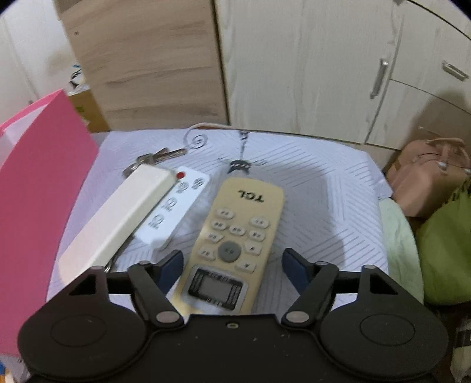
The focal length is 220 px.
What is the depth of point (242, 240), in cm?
16.0
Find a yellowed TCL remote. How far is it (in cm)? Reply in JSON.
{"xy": [235, 236], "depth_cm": 16.3}
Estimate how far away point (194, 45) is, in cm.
41.2
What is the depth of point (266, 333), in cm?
5.1
